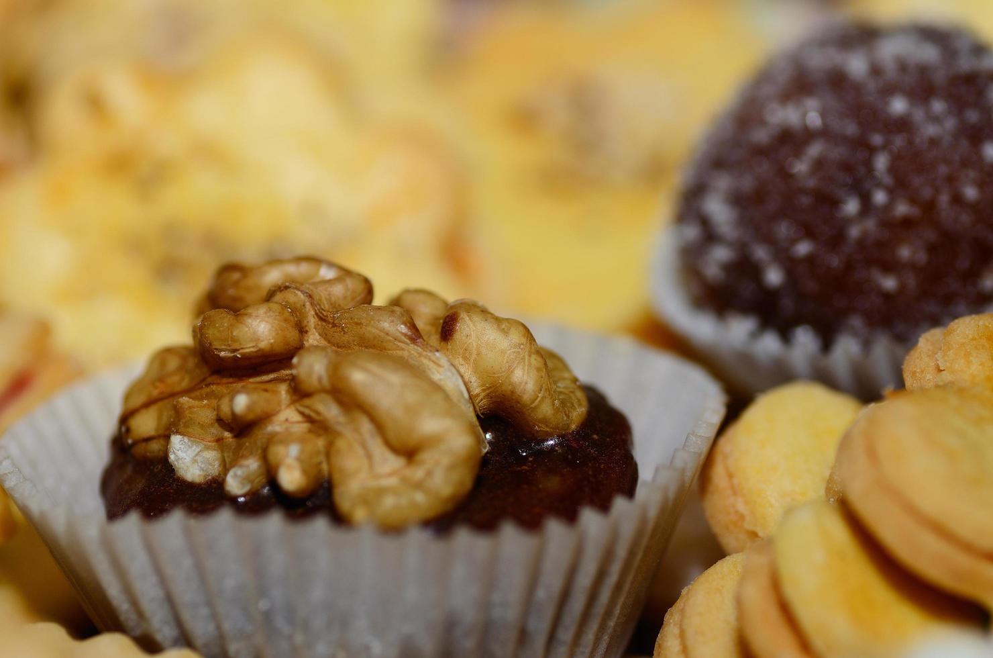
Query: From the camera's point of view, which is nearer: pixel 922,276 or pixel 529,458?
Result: Pixel 529,458.
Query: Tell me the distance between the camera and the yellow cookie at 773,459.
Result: 0.093 m.
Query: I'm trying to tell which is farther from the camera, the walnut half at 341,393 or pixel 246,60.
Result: Pixel 246,60.
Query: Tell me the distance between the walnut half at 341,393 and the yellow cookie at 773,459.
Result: 0.030 m.
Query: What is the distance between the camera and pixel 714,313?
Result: 0.125 m.
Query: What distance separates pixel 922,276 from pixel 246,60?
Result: 0.068 m.
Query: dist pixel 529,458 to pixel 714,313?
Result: 0.041 m.
